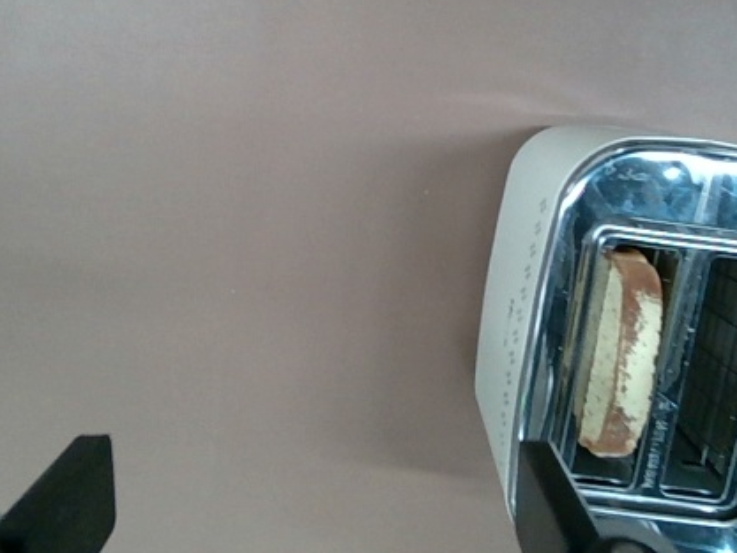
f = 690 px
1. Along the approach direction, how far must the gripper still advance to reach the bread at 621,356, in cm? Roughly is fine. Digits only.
15
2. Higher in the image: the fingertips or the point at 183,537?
the fingertips
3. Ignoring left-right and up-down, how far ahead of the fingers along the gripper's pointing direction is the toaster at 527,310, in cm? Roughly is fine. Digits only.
22
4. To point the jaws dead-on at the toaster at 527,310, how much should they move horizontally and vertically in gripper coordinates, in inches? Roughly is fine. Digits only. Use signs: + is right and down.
[4, 1]
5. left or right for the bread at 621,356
right
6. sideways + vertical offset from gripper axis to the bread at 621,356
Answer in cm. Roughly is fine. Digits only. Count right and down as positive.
[13, 3]
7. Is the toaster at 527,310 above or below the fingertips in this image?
above
